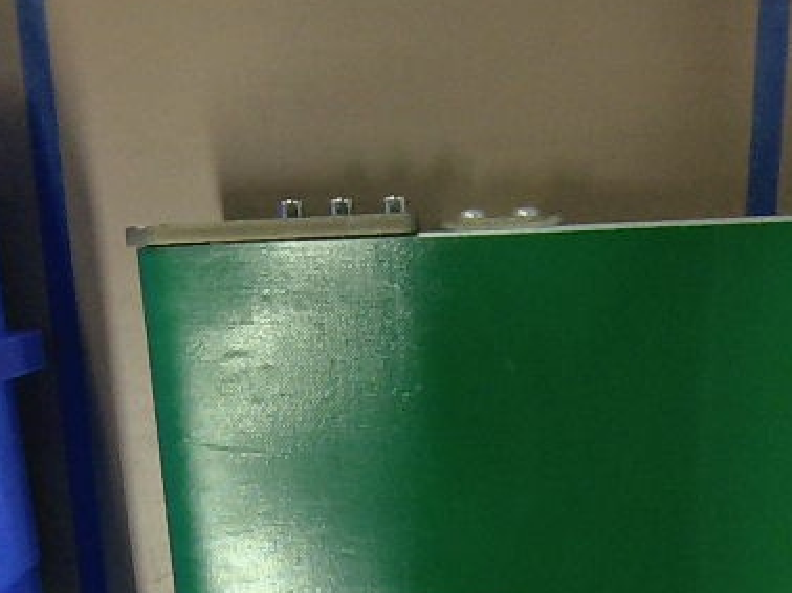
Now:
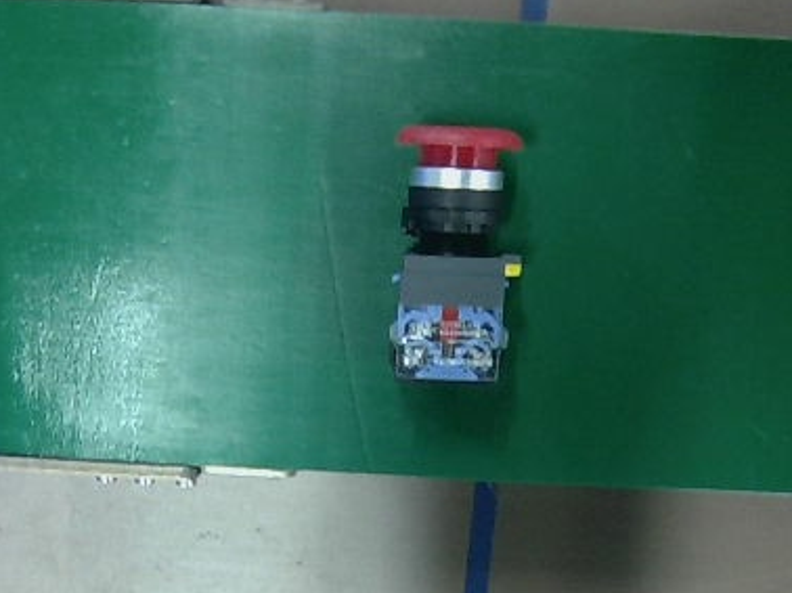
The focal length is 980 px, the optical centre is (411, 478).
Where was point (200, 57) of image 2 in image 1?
[419, 292]
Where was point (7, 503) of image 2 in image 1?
out of view
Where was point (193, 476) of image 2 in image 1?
out of view
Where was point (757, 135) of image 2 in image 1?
out of view
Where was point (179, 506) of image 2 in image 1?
out of view
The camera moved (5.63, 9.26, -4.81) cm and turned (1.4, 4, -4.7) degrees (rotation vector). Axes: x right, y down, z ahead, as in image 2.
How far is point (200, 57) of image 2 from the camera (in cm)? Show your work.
In image 1: (419, 292)
Lens distortion: small
With the camera's turn undone = (419, 292) rotated by (-1.4, -4, 4.7) degrees = (365, 315)
Disparity in y = 315 - 57 = 258 px
Pixels from centre = 315 - 478 = -163 px
Depth = (focal length * move down - pixels from centre * move ahead) / disparity = (980 * 9.26 - (-163) * (-4.81)) / 258 = (9074.8 - 784.03) / 258 = 8290.77 / 258 = 32.1 cm
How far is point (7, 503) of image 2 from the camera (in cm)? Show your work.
In image 1: out of view, so can't triangulate
Depth ≈ 42.9 cm
